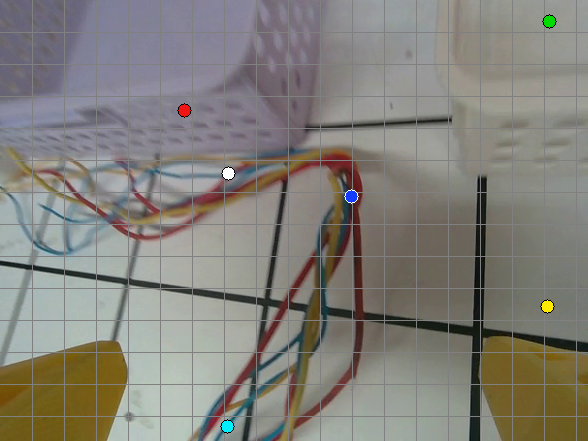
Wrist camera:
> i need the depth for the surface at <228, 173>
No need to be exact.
About 22 centimeters
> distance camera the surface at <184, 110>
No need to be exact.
About 17 centimeters
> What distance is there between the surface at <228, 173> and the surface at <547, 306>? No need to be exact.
About 17 centimeters
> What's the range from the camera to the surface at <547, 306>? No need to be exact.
About 14 centimeters
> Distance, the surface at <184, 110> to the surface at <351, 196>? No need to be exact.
About 9 centimeters
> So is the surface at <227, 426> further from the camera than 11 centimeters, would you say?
Yes
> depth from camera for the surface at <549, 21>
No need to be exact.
About 17 centimeters
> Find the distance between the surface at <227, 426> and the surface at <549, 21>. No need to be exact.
About 25 centimeters
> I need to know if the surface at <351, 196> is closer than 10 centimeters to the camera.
No
